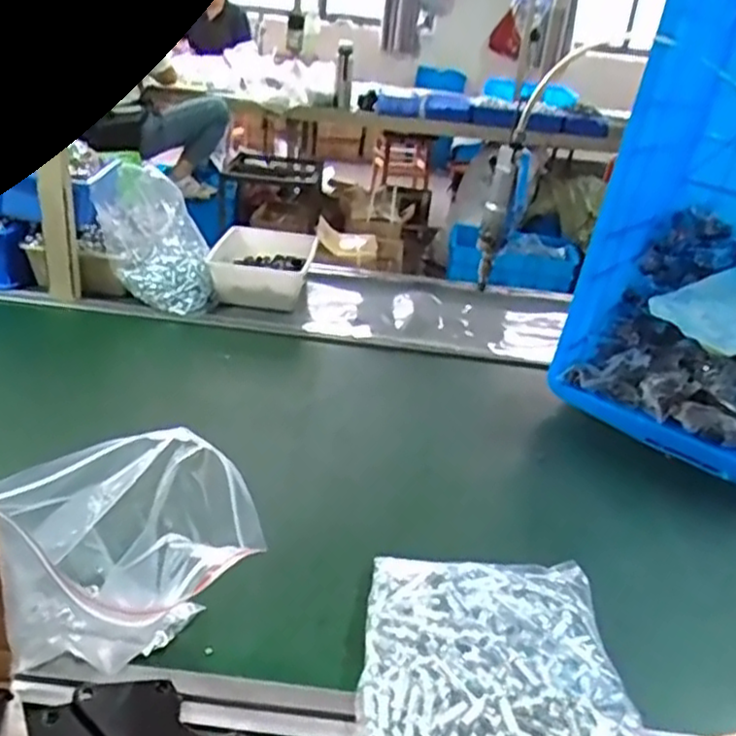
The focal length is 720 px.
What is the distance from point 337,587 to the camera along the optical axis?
625 millimetres

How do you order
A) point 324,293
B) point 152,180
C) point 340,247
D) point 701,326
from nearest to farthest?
point 701,326
point 152,180
point 324,293
point 340,247

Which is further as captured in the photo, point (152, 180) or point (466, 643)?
point (152, 180)

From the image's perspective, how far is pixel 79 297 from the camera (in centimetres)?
108.7

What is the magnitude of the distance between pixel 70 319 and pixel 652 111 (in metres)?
0.841

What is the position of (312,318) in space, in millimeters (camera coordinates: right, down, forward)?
(-103, -91, 1326)

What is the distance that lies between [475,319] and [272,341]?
0.363 meters

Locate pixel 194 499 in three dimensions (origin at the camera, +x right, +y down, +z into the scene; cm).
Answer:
(-10.7, 8.1, 44.2)

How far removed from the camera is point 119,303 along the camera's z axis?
43.91 inches

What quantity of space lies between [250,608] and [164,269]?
64.8 centimetres

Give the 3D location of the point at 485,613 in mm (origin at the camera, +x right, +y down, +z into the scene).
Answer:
(94, 196, 574)

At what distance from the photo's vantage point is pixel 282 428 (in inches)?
33.94

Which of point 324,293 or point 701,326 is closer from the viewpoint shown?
point 701,326

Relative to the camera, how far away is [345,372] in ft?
3.177

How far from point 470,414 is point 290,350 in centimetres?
30.4

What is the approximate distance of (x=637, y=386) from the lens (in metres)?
0.912

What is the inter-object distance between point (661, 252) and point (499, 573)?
0.594m

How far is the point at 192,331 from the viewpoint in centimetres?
105.5

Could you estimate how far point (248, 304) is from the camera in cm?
113.8

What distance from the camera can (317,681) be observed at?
55.5 centimetres

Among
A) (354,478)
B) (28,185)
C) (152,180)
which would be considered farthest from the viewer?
(152,180)

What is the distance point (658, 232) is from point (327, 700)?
0.819 m
